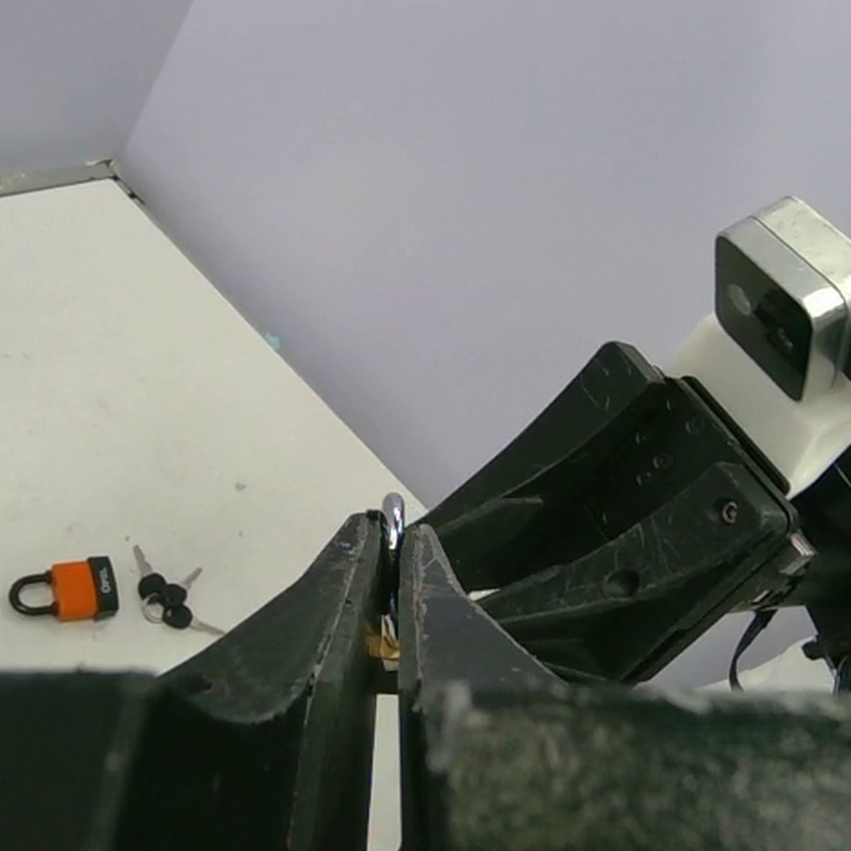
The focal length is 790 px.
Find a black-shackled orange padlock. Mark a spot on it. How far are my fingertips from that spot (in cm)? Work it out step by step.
Where the fingertips would meet: pixel (392, 535), depth ≈ 14.9 cm
Black-shackled orange padlock: pixel (84, 582), depth ≈ 58.3 cm
Ahead = object depth - fingertip depth = 58.3 - 14.9 = 43.4 cm
Right of the fingertips ≈ -24.4 cm
Down from the fingertips ≈ 8.5 cm
Total distance = sqrt(ahead^2 + right^2 + down^2) = sqrt(43.4^2 + (-24.4)^2 + 8.5^2) = 50.5 cm
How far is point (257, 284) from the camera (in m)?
0.940
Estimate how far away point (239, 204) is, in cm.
90.8
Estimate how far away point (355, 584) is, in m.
0.108
